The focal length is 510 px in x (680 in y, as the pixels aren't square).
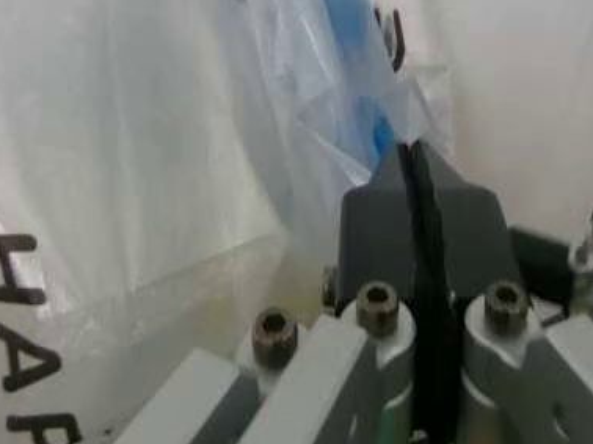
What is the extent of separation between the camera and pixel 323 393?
0.073 m

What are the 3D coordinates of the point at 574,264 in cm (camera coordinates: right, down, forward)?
(12.4, 1.4, 21.4)

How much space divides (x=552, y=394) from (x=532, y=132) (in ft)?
1.467

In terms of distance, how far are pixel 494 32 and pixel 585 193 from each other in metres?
0.302

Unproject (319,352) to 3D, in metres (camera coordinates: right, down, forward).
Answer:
(0.004, 0.015, 0.079)

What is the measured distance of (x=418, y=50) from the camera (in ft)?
0.943

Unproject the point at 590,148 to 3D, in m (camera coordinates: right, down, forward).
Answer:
(0.342, -0.063, 0.549)

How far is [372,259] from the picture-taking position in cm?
10.3

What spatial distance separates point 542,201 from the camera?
0.535m

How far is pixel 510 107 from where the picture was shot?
1.429 feet

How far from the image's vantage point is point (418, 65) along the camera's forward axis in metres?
0.289

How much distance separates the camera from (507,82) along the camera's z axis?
1.372 ft

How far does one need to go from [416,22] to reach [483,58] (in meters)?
0.135

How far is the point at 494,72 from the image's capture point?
40.7cm

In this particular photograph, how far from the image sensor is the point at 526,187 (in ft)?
1.661

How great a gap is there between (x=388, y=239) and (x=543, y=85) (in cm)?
41.3
